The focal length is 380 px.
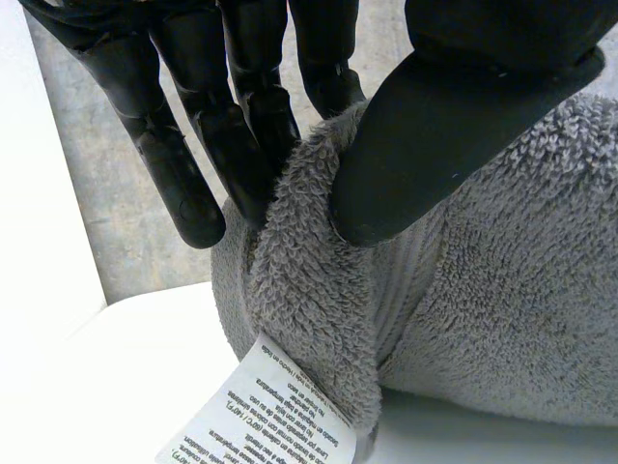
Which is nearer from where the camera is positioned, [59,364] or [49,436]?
[49,436]

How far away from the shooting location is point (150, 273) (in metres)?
0.65

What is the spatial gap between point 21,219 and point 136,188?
0.586ft

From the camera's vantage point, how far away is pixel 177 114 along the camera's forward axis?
60.9cm

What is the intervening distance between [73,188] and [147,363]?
35.9 centimetres

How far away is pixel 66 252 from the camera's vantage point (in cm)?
55.2

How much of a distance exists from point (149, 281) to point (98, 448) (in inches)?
14.79

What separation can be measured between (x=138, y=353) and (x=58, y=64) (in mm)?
463

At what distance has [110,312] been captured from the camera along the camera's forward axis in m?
0.59

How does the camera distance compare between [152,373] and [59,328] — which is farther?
[59,328]

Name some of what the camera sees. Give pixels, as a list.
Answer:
- white care label (262, 417)

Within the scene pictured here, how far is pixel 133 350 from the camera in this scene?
452mm

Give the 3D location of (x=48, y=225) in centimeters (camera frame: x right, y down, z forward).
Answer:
(-36.4, -1.3, 52.4)

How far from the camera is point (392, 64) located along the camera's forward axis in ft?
2.06

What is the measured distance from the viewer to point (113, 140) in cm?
60.7

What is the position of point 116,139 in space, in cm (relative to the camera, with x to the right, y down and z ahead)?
(-31.2, -15.4, 60.7)

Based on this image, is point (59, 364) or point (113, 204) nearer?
point (59, 364)

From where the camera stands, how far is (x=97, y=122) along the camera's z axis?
599 millimetres
